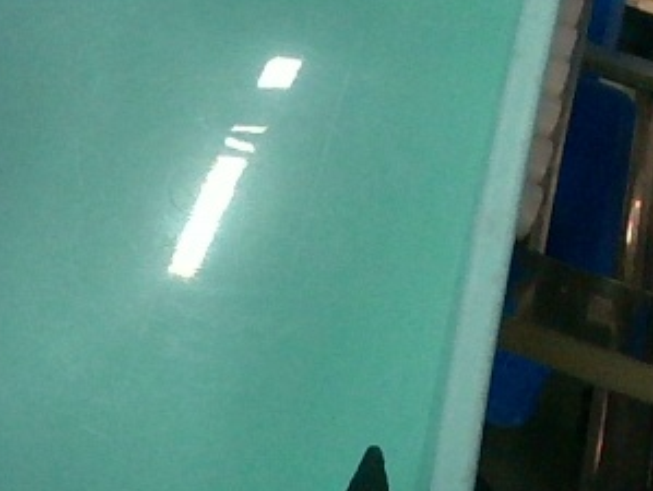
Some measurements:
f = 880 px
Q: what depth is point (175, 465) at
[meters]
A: 0.171 m.
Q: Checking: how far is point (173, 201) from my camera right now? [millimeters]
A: 191 mm.
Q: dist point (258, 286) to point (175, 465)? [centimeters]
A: 4.0 cm.
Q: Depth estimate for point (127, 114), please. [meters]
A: 0.201 m.
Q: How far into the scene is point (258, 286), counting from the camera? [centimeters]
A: 18.1 cm.
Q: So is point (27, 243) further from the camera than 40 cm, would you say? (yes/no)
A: No.
